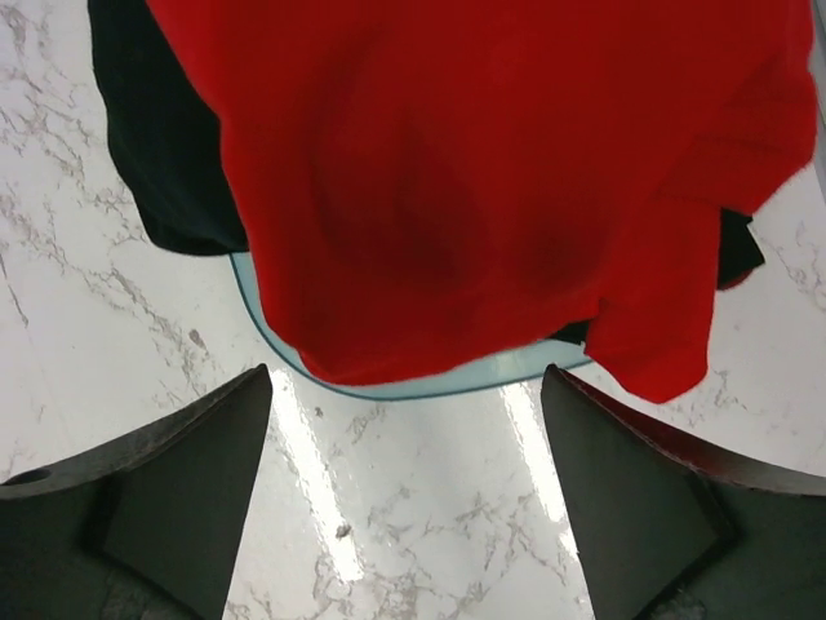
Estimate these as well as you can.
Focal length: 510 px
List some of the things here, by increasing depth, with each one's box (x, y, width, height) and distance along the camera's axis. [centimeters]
- red cloth: [148, 0, 668, 402], 12.6 cm
- black cloth: [88, 0, 160, 256], 14.2 cm
- black cloth: [546, 209, 219, 136], 20.4 cm

